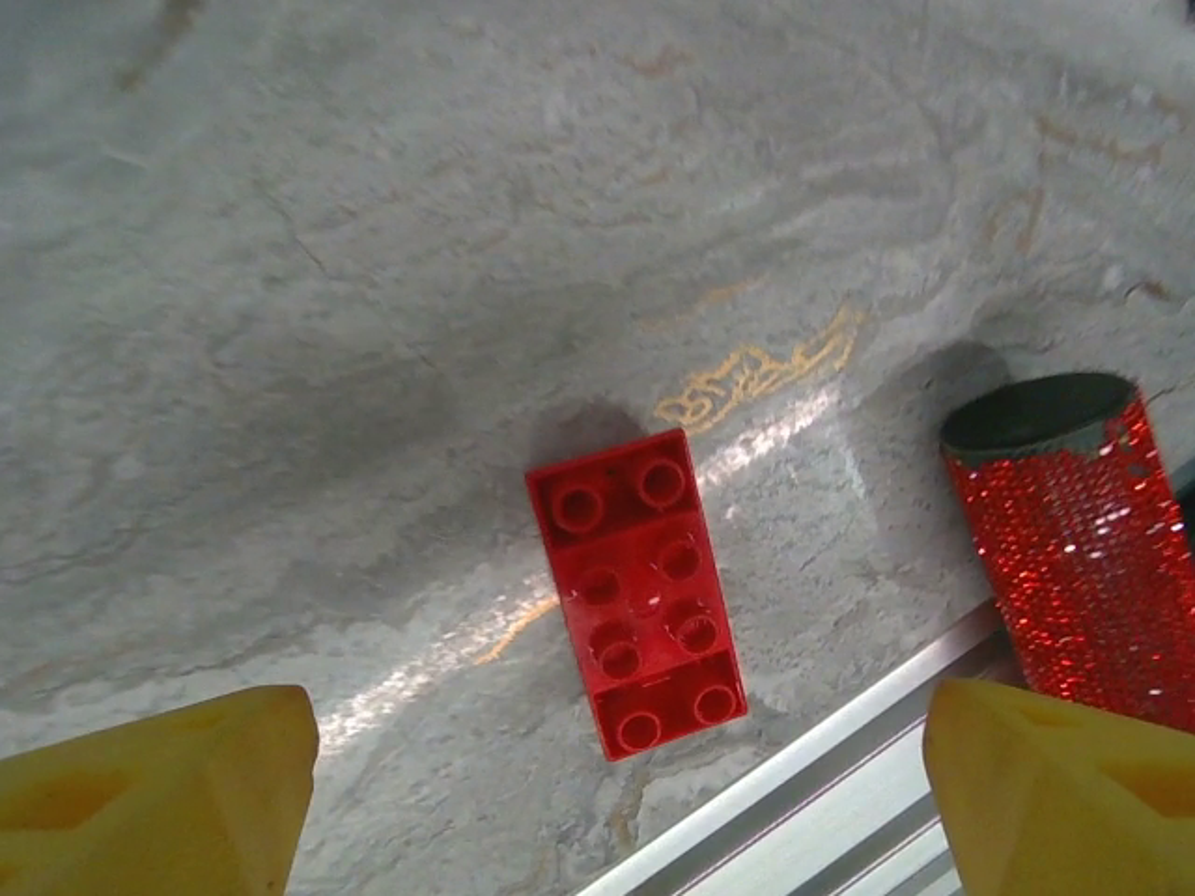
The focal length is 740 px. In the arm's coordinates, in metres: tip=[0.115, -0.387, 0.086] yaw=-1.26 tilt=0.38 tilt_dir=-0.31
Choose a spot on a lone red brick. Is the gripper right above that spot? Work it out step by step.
Lone red brick: pixel (635, 592)
Spot straight below the gripper: (560, 598)
Gap right in the picture ≈ 0.015 m
Gap up in the picture ≈ 0.000 m
Picture right, in the arm's axes = (cos(yaw), sin(yaw)) = (cos(-1.26), sin(-1.26)) = (0.306, -0.952)
Picture up, in the arm's axes = (-sin(yaw), cos(yaw)) = (0.952, 0.306)
Move = gap right × picture right + gap up × picture up = 0.015 × (0.306, -0.952) + 0.000 × (0.952, 0.306) = (0.005, -0.014) m
New position = tip + move = (0.115, -0.387) + (0.005, -0.014) = (0.120, -0.401) m
Length of the move = √(0.005² + (-0.014)²) = 0.015 m
Lined up (within 0.02 m)? 0.015 < 0.02, so yes
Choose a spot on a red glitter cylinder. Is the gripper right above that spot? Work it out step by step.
Red glitter cylinder: pixel (1074, 560)
Spot straight below the gripper: (560, 598)
Gap right in the picture ≈ 0.098 m
Gap up in the picture ≈ 0.005 m
Picture right, in the arm's axes = (cos(yaw), sin(yaw)) = (cos(-1.26), sin(-1.26)) = (0.306, -0.952)
Picture up, in the arm's axes = (-sin(yaw), cos(yaw)) = (0.952, 0.306)
Move = gap right × picture right + gap up × picture up = 0.098 × (0.306, -0.952) + 0.005 × (0.952, 0.306) = (0.035, -0.092) m
New position = tip + move = (0.115, -0.387) + (0.035, -0.092) = (0.150, -0.479) m
Length of the move = √(0.035² + (-0.092)²) = 0.098 m
Lined up (within 0.02 m)? 0.098 ≥ 0.02, so no
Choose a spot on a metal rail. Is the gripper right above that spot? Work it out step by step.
Metal rail: pixel (822, 803)
Spot straight below the gripper: (560, 598)
Gap right in the picture ≈ 0.069 m
Gap up in the picture ≈ -0.068 m
Picture right, in the arm's axes = (cos(yaw), sin(yaw)) = (cos(-1.26), sin(-1.26)) = (0.306, -0.952)
Picture up, in the arm's axes = (-sin(yaw), cos(yaw)) = (0.952, 0.306)
Move = gap right × picture right + gap up × picture up = 0.069 × (0.306, -0.952) + (-0.068) × (0.952, 0.306) = (-0.044, -0.086) m
New position = tip + move = (0.115, -0.387) + (-0.044, -0.086) = (0.071, -0.473) m
Length of the move = √((-0.044)² + (-0.086)²) = 0.097 m
Lined up (within 0.02 m)? 0.097 ≥ 0.02, so no
